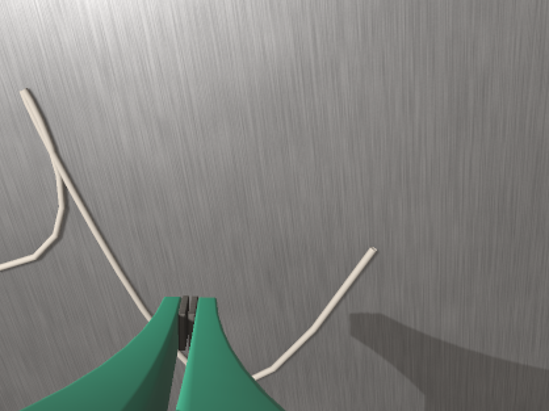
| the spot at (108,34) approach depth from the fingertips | 0.100 m |
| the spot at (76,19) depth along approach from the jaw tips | 0.100 m |
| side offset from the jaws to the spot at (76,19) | 0.057 m to the left |
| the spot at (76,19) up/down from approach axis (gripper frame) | 0.101 m up |
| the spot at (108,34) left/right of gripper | left |
